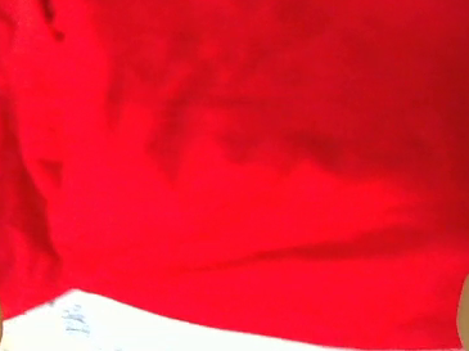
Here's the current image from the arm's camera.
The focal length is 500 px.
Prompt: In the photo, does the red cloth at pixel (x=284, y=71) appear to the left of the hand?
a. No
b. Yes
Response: a

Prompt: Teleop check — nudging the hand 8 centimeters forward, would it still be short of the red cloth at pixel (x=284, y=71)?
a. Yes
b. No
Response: a

